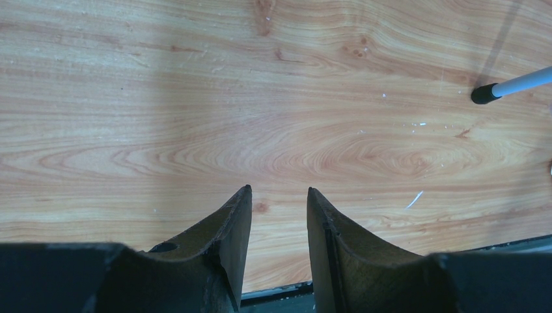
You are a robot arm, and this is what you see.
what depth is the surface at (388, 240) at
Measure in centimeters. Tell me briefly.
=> From where the picture was taken, the surface at (388, 240) is about 37.7 centimeters away.
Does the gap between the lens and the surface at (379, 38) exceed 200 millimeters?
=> Yes
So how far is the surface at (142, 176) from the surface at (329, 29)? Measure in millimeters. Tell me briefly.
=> The surface at (329, 29) lies at a distance from the surface at (142, 176) of about 189 millimeters.
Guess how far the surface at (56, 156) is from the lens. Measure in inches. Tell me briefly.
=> The camera is separated from the surface at (56, 156) by 7.6 inches.
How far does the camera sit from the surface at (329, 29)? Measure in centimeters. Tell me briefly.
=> Looking through the camera, the surface at (329, 29) is about 22.4 centimeters away.
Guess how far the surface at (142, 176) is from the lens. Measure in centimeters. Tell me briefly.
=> The depth of the surface at (142, 176) is 22.0 centimeters.
